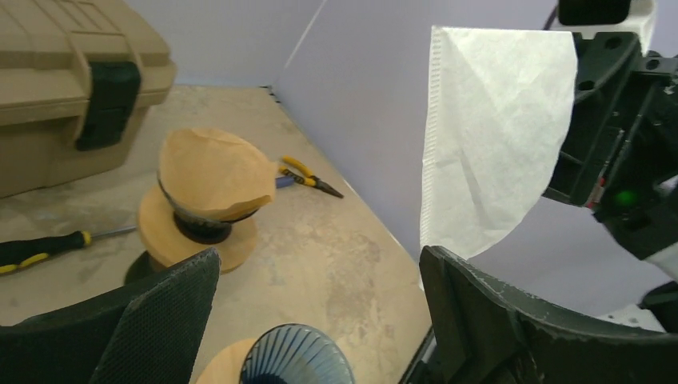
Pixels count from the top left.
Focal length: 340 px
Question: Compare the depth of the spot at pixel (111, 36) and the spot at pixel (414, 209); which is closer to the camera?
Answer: spot at pixel (111, 36)

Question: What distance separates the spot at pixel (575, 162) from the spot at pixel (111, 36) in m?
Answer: 0.420

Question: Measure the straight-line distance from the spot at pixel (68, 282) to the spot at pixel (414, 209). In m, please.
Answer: 0.659

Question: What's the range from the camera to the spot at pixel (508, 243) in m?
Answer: 0.736

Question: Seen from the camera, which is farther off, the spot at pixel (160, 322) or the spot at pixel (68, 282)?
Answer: spot at pixel (68, 282)

